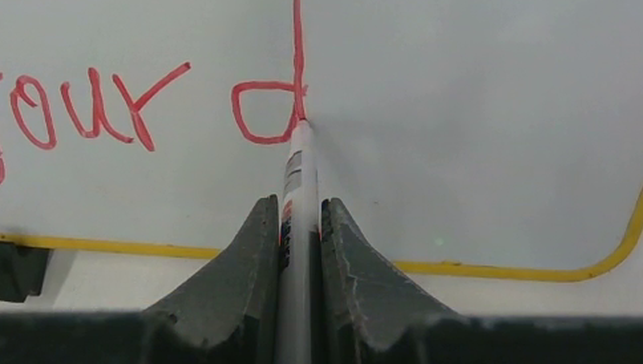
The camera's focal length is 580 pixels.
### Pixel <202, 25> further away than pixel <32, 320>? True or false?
true

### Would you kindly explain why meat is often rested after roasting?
Resting lets the juices settle back through the meat, so less runs out when it is carved.

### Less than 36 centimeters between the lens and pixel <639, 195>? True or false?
true

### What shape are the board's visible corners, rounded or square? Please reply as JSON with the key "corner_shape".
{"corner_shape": "rounded"}

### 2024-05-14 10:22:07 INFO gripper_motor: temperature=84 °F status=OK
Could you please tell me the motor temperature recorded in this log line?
84 °F

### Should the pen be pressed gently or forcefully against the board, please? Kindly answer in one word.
Gently

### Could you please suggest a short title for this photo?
Robot gripper writing in red

